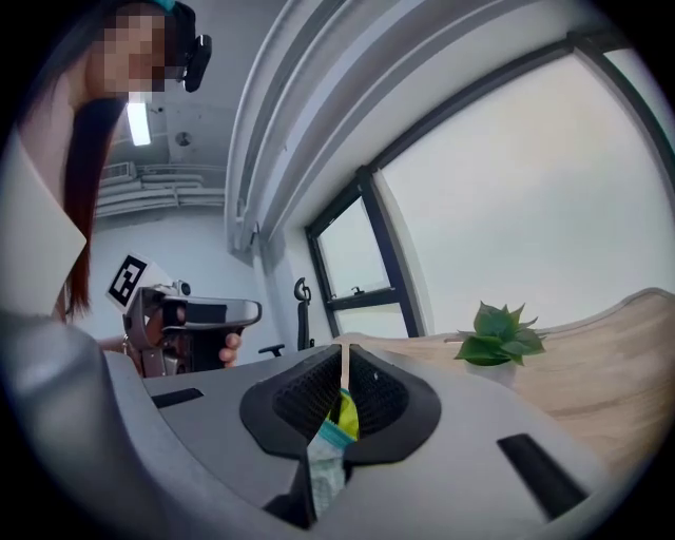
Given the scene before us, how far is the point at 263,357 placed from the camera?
5.950 feet

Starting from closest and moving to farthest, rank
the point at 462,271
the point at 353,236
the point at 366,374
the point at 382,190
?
1. the point at 366,374
2. the point at 462,271
3. the point at 382,190
4. the point at 353,236

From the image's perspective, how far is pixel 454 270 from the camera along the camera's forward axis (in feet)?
2.457

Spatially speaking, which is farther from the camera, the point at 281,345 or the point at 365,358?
the point at 281,345

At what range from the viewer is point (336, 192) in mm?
1262

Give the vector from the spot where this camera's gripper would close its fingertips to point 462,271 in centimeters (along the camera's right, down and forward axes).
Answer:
(62.7, -3.7, 60.8)

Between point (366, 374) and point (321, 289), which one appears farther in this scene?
point (321, 289)

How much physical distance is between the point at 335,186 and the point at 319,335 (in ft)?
4.453

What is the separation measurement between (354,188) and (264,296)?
166.2 cm

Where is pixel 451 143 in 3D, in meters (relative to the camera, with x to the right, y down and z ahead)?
(0.577, -0.660, 0.614)

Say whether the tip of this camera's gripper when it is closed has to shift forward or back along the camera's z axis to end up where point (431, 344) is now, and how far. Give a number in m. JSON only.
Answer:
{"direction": "forward", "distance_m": 0.372}

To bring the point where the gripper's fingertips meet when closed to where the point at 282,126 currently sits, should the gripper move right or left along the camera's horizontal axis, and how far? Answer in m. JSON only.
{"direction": "left", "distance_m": 0.345}

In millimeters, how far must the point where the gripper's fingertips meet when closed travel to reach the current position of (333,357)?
11

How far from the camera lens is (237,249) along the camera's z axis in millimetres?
2193

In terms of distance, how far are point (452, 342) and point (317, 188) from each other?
1.220 meters

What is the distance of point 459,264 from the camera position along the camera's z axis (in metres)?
0.723

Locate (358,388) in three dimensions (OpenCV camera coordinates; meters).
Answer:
(0.010, 0.079, 0.090)

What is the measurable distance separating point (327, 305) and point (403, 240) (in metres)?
1.022

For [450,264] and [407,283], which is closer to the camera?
[450,264]

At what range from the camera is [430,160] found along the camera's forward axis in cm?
73.0

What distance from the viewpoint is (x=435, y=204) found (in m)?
0.771

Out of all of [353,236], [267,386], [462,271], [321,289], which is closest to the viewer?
[267,386]

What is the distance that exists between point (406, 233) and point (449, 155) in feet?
1.678

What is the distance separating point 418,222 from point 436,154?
40.5cm

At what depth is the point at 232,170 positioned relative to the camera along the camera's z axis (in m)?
0.892

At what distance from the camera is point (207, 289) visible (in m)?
1.800

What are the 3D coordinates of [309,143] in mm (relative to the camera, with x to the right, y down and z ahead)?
(-234, -872, 936)
